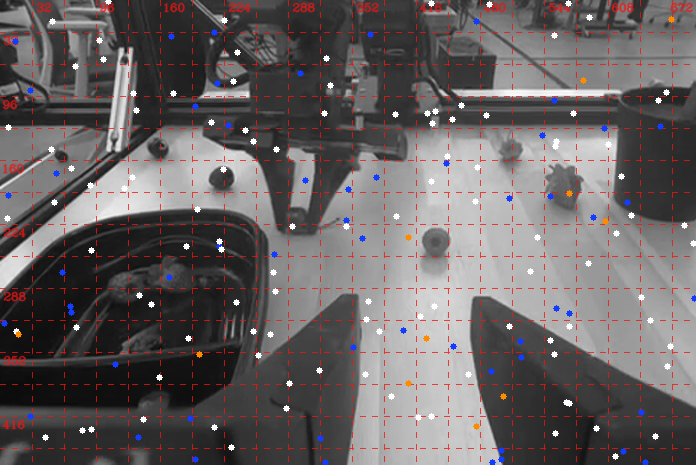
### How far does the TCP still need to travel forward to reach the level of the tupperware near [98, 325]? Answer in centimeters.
18.1

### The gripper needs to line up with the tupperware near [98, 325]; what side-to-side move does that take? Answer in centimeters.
left: 19.6

